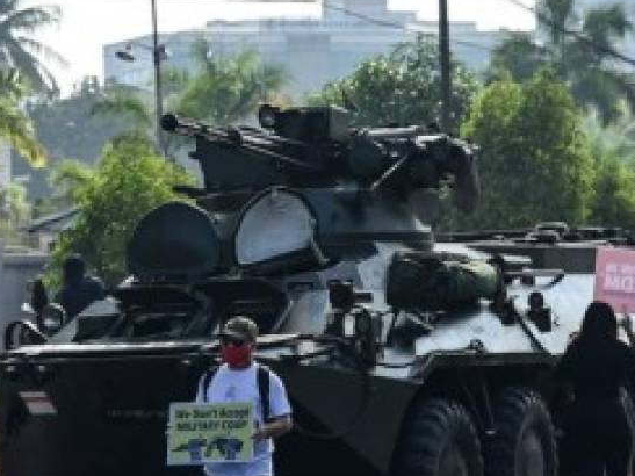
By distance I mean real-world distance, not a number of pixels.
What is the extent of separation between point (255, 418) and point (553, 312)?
470 centimetres

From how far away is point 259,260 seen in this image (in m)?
17.3

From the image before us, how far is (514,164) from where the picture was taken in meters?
43.6

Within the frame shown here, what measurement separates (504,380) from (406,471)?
2.04 m

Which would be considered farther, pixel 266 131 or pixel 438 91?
pixel 438 91

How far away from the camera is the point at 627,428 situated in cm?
1730

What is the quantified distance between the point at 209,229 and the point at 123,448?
1926mm

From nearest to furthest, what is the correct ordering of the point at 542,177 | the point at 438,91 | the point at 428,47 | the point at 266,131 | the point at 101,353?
1. the point at 101,353
2. the point at 266,131
3. the point at 542,177
4. the point at 438,91
5. the point at 428,47

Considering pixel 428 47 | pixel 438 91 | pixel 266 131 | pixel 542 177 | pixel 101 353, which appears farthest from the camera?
pixel 428 47

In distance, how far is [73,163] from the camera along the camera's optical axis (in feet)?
209

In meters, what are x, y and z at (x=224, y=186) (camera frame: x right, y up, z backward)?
(-0.65, 0.36, -18.69)

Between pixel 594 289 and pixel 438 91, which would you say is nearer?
pixel 594 289

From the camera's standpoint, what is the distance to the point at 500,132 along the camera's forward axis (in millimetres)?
43943

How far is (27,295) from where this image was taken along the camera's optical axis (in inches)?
1662

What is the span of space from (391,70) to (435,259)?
46768mm

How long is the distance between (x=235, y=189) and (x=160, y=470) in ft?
10.3

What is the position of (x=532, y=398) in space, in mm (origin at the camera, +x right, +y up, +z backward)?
(1438, -1076, -17719)

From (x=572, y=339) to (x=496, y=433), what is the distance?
31.4 inches

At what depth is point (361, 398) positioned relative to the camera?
51.7 ft

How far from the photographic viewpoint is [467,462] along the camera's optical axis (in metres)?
16.8

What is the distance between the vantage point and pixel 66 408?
52.5ft

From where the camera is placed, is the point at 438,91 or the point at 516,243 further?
the point at 438,91

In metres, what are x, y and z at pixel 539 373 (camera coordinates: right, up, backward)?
(1.54, -0.94, -18.33)
